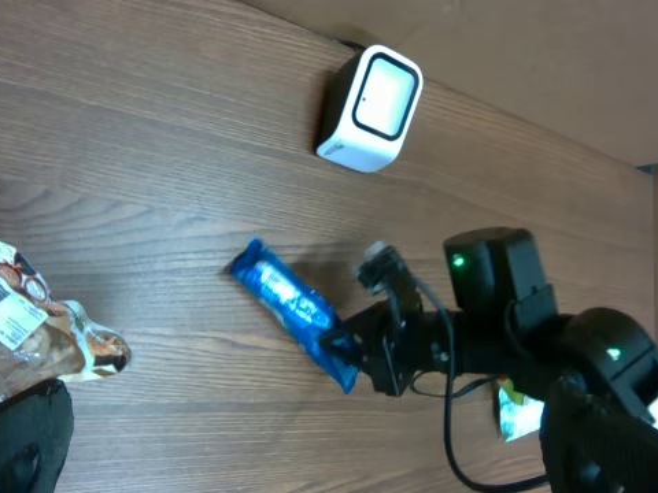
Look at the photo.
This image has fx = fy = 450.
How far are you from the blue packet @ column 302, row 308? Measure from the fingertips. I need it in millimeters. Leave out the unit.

374

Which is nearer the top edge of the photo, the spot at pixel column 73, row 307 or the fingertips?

the spot at pixel column 73, row 307

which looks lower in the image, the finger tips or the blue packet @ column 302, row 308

the finger tips

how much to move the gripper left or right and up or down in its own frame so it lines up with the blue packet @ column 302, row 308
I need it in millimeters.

right 2, down 191

